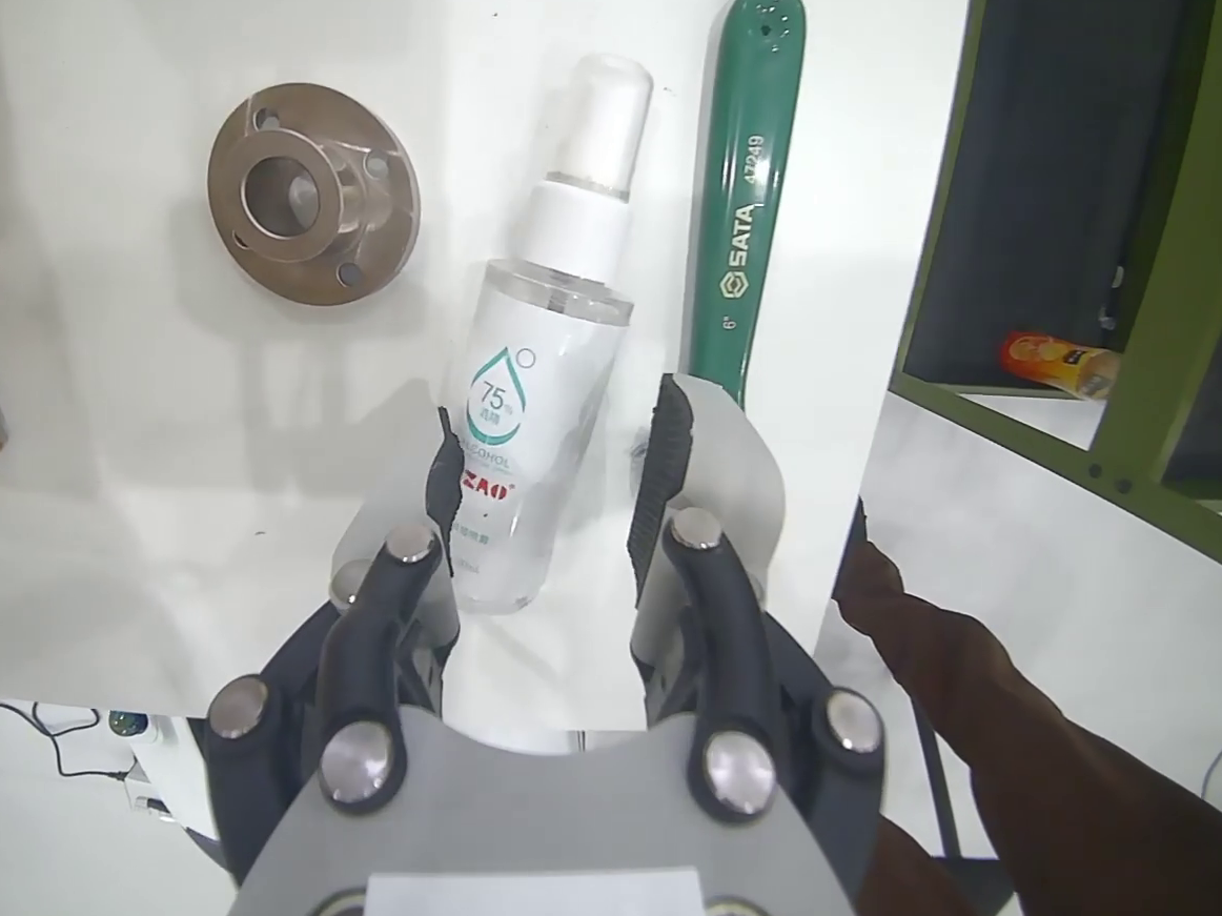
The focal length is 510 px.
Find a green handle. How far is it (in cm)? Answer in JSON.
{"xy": [758, 70], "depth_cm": 12.0}
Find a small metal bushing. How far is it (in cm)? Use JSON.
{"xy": [313, 190], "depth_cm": 12.5}
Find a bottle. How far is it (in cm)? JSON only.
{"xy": [533, 368], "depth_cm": 10.6}
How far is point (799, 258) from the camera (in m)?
0.144
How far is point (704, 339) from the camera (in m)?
0.145
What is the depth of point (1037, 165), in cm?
57.6
